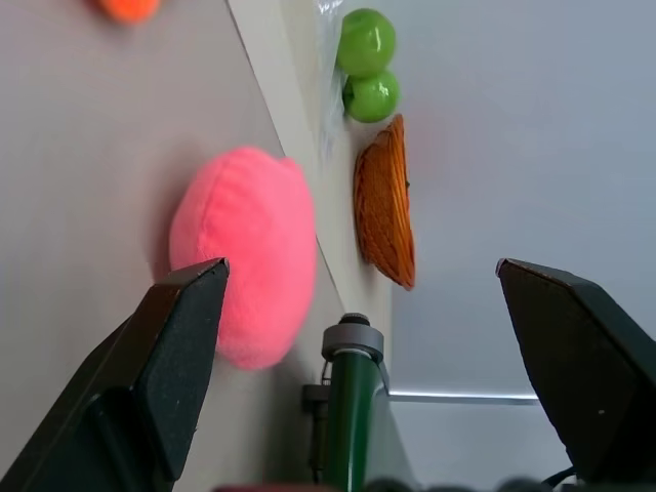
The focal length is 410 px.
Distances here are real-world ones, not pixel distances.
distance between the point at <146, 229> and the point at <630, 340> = 141 mm
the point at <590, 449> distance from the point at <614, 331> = 21 mm
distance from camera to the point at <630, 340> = 64 mm
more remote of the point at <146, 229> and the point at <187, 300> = The point at <146, 229>
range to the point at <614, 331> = 66 mm
